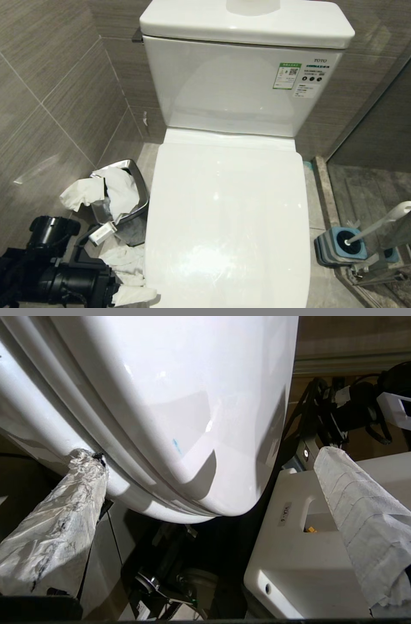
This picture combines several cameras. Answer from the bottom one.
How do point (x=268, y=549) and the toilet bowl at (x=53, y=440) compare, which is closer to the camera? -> toilet bowl at (x=53, y=440)
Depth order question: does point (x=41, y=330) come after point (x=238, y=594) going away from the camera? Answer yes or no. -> No
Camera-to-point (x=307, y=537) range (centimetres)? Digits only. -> 30.8
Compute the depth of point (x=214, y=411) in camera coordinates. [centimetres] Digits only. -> 15.4
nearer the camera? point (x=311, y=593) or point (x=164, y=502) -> point (x=164, y=502)
